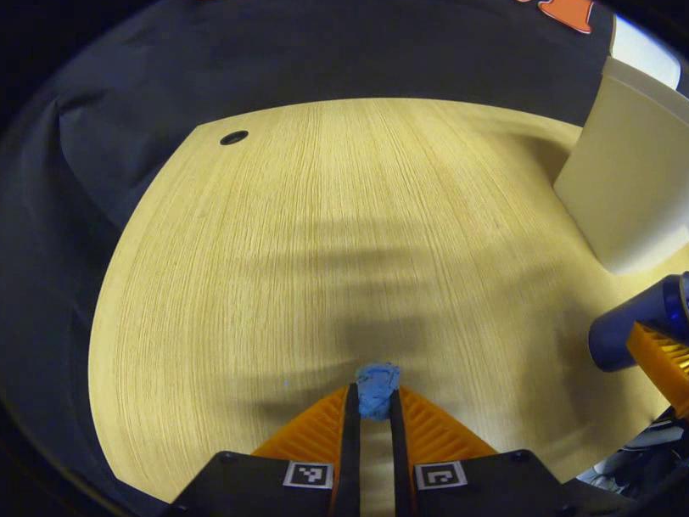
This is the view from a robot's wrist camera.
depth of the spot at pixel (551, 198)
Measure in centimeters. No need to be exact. 27 centimeters
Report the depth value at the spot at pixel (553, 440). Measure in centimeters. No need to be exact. 12 centimeters
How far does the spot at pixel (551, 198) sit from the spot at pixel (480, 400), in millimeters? 290 millimeters
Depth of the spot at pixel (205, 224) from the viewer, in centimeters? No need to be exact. 28 centimeters
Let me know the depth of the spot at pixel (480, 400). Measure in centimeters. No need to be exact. 15 centimeters
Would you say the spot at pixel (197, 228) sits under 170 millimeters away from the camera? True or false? False
